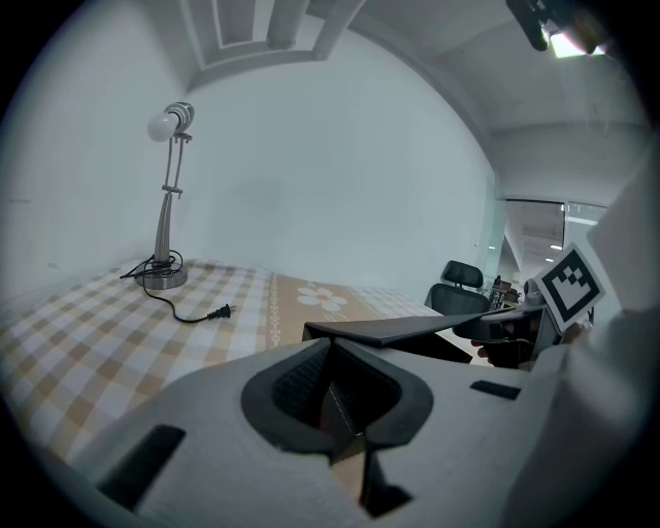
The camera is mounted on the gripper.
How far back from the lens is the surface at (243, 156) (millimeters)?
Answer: roughly 467 mm
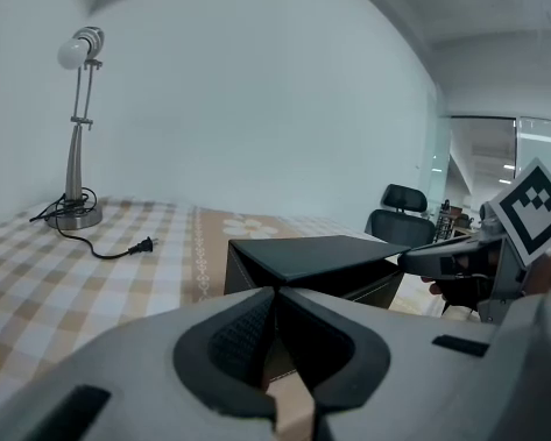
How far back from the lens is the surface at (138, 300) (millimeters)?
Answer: roughly 185 mm
